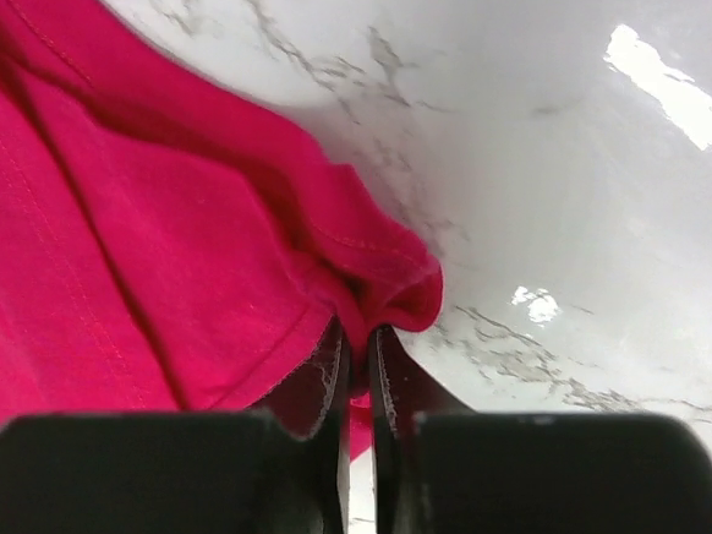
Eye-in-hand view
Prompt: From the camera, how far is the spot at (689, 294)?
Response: ~11.7 centimeters

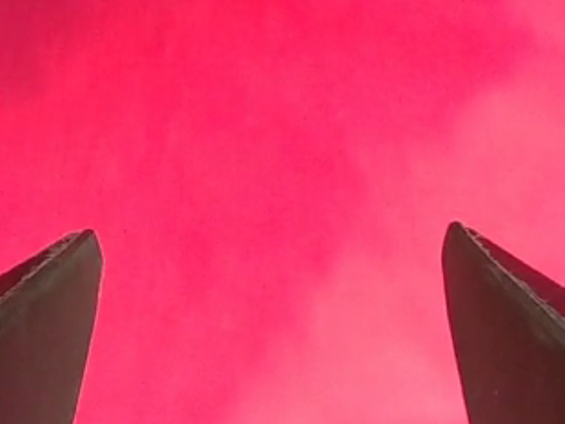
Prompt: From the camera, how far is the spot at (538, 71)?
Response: ~21.4 centimeters

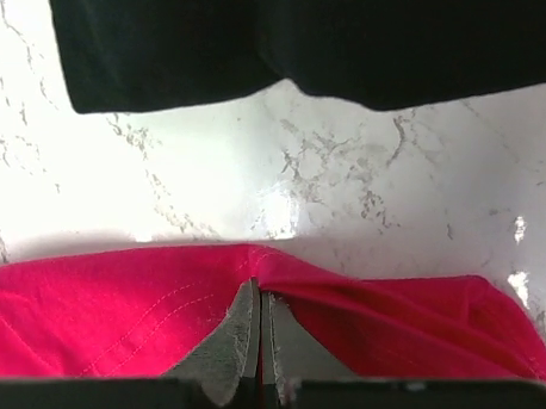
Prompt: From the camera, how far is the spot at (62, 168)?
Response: ~19.2 centimeters

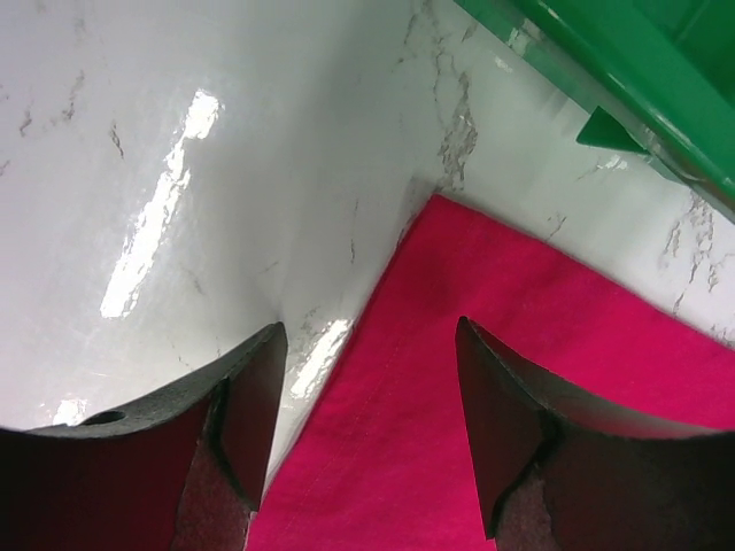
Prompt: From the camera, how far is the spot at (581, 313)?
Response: ~17.1 centimeters

